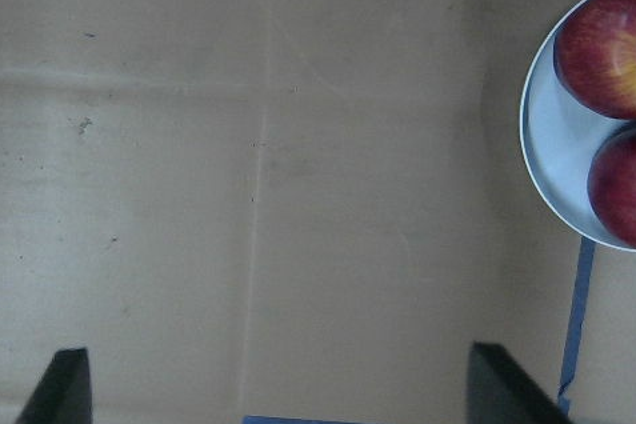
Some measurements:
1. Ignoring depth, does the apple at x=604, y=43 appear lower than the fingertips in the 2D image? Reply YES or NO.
NO
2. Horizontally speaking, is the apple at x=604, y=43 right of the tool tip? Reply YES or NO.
YES
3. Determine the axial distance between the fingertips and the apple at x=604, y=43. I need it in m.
0.198 m
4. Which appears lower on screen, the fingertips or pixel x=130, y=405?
pixel x=130, y=405
